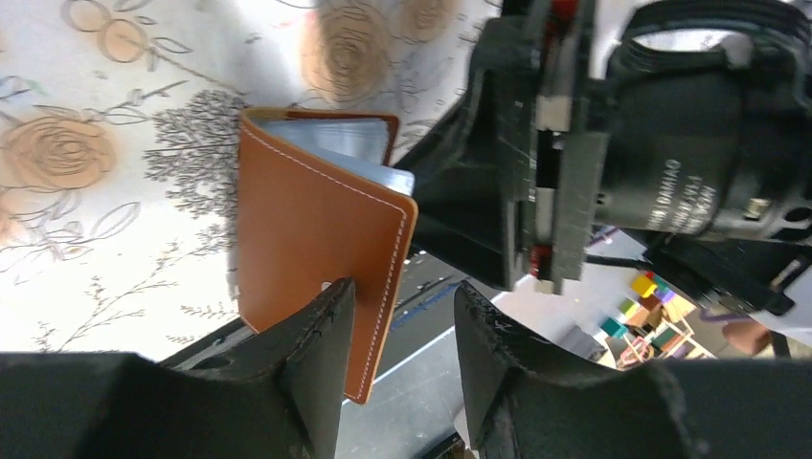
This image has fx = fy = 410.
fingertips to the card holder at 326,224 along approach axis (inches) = 0.6
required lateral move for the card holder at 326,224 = left
